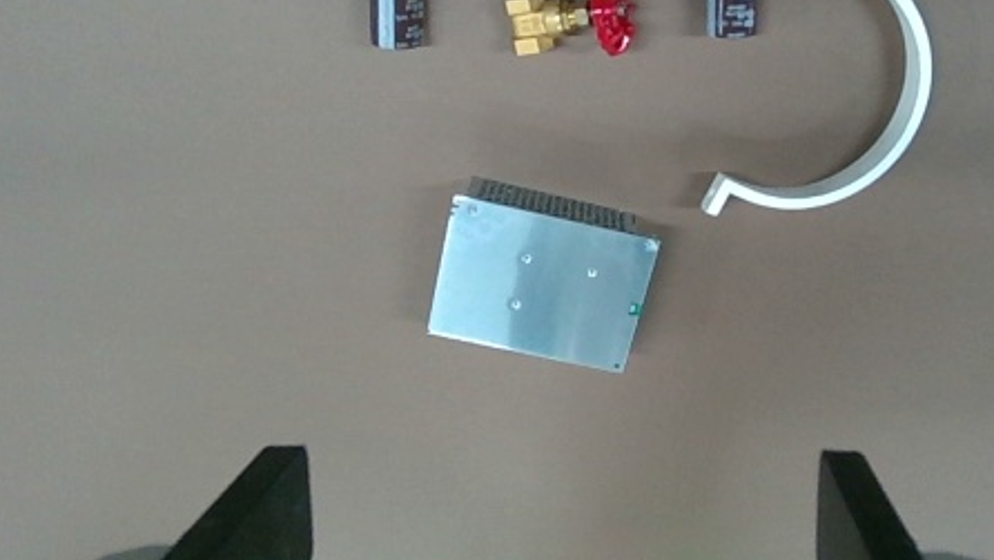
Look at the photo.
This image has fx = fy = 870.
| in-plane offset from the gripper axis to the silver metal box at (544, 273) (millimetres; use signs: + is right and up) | [-36, -35] |
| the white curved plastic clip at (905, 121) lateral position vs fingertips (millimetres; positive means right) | 187 |
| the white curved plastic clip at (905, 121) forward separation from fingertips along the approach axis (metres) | 0.372 |
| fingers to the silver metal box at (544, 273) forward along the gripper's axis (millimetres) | 375 |
